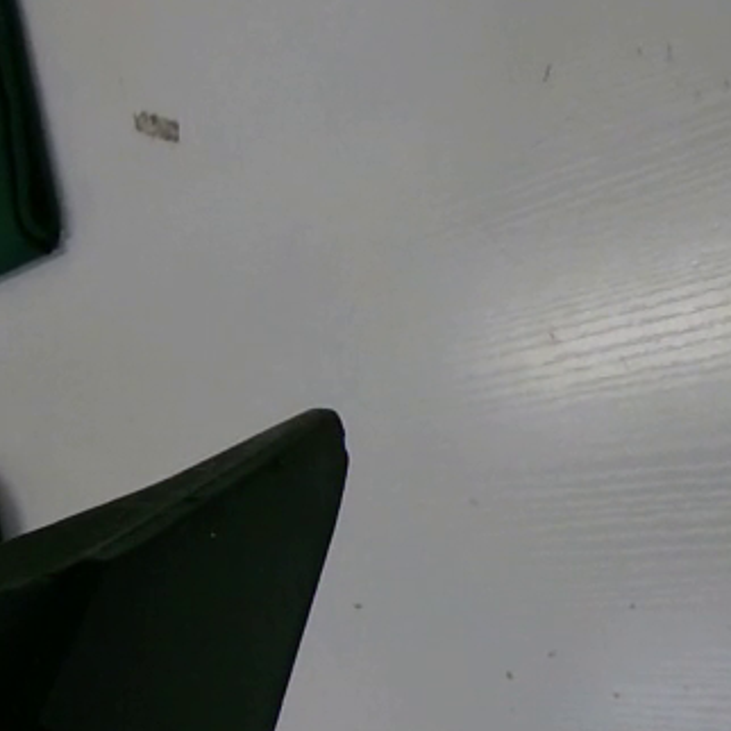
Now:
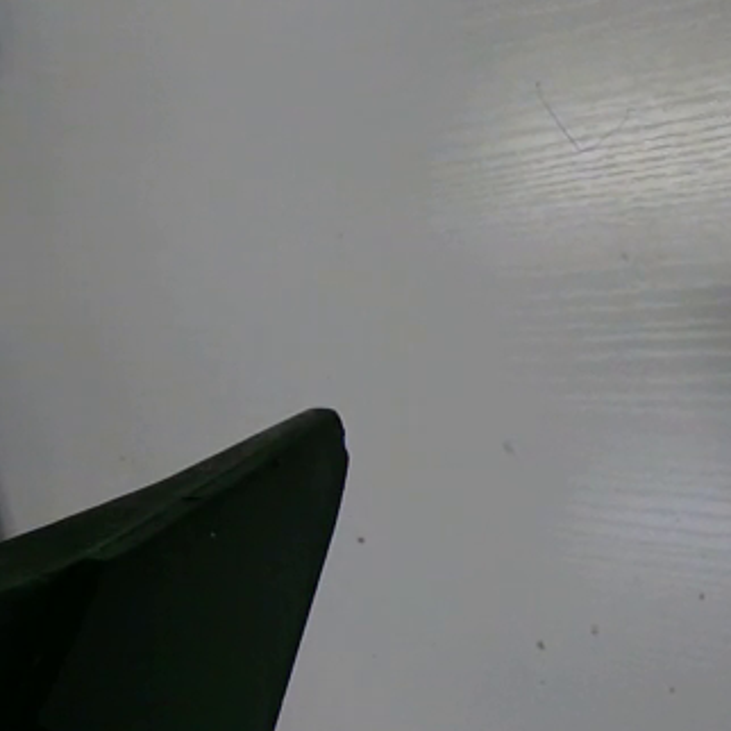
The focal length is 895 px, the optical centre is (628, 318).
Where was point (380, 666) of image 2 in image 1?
[378, 726]
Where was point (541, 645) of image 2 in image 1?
[513, 679]
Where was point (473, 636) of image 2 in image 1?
[456, 681]
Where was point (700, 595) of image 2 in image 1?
[635, 608]
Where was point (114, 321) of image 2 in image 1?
[155, 446]
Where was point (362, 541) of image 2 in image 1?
[361, 609]
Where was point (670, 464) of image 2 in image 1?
[602, 498]
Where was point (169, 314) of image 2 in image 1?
[201, 433]
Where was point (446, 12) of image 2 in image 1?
[416, 172]
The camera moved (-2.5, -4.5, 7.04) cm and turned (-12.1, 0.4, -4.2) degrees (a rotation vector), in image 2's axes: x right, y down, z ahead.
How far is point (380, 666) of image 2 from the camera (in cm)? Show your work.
Match in image 1: (378, 726)
Lens distortion: small
Corrected for the turn = (378, 726) rotated by (12.1, -0.4, 4.2) degrees = (367, 498)
Parallax in y = 498 − 666 = -168 px
Pixels from centre = 498 − 318 = 180 px
Depth = (focal length × move down − pixels from centre × move ahead) / parallax = (895 × (-4.5) − 180 × 7.04) / (-168) = (-4027.5 − 1267.2) / (-168) = -5294.7 / (-168) = 31.5 cm
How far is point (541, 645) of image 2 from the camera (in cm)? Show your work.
Match in image 1: (513, 679)
Lens distortion: small
Corrected for the turn = (513, 679) rotated by (12.1, -0.4, 4.2) degrees = (495, 465)
Parallax in y = 465 − 645 = -180 px
Pixels from centre = 465 − 318 = 147 px
Depth = (focal length × move down − pixels from centre × move ahead) / parallax = (895 × (-4.5) − 147 × 7.04) / (-180) = (-4027.5 − 1034.88) / (-180) = -5062.38 / (-180) = 28.1 cm
